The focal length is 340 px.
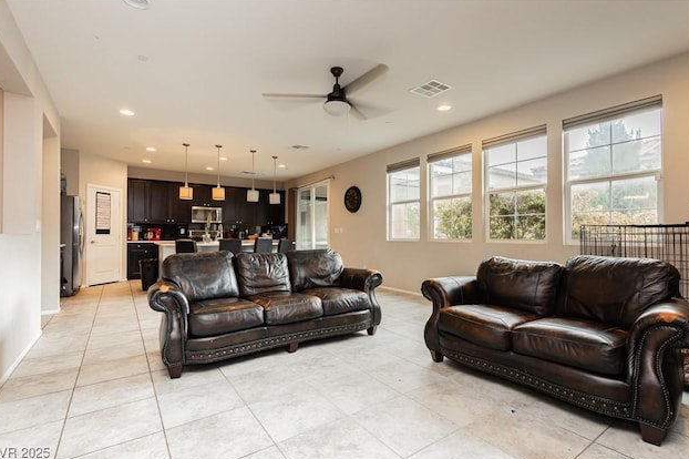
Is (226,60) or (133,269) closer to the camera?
(226,60)

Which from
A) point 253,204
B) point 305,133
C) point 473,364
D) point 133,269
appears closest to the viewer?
point 473,364

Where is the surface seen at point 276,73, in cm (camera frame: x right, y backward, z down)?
(-69, -341, -157)

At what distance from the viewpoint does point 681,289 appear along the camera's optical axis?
315cm

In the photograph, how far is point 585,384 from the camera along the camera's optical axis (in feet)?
6.32

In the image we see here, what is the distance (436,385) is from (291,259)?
204cm

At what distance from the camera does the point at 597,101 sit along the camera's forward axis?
3659 mm

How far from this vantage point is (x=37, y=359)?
2827mm

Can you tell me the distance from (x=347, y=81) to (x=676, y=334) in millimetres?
3230

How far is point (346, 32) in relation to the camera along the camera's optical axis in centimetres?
273

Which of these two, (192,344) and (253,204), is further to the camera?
(253,204)

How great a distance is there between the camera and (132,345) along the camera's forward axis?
3229mm

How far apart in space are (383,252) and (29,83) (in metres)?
5.28

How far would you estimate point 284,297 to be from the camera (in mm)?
3166

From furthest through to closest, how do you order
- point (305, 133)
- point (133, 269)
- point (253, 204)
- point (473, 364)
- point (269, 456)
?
point (253, 204) > point (133, 269) > point (305, 133) > point (473, 364) > point (269, 456)

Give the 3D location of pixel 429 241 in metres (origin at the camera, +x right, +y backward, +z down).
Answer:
(1.40, -5.60, 0.19)

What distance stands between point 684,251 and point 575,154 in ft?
4.62

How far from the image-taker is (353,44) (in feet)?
9.51

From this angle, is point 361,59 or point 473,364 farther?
point 361,59

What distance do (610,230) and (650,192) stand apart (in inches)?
19.2

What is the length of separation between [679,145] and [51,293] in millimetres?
7214

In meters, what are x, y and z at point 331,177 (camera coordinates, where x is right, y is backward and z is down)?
(-0.30, -7.91, -1.21)

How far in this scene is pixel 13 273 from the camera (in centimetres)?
265
